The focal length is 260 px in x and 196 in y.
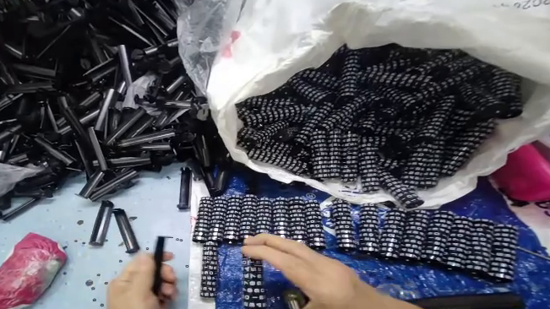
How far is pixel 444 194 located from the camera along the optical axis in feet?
1.52

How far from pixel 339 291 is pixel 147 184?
359 millimetres

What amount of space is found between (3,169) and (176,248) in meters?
0.35

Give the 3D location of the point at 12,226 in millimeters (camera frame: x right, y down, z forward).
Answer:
(-448, 147, 325)

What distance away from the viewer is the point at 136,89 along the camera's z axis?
0.48 meters

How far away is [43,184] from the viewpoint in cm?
36.9

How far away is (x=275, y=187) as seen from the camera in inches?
17.75

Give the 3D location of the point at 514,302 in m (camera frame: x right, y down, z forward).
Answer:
(0.271, 0.232, 0.365)

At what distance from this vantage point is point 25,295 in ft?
0.70

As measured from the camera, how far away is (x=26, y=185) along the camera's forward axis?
0.38 meters

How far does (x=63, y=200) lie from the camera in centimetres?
37.3

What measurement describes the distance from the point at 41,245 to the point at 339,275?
0.38 m

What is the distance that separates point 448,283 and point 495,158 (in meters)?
0.20

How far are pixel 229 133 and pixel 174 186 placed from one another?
0.16 m

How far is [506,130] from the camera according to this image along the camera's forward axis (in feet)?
1.64

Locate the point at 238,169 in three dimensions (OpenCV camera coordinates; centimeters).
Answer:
(-5.8, 2.9, 44.7)

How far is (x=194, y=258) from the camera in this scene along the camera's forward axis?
1.069ft
